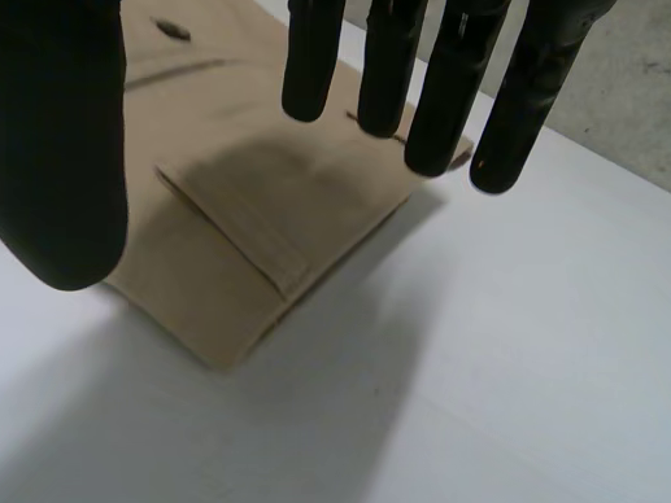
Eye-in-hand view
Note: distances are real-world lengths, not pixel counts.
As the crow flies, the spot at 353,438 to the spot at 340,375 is 23mm.
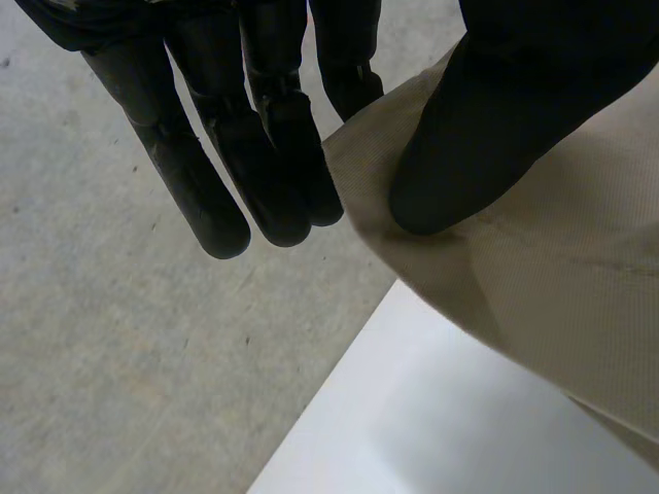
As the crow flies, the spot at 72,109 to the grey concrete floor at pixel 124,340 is 259mm.
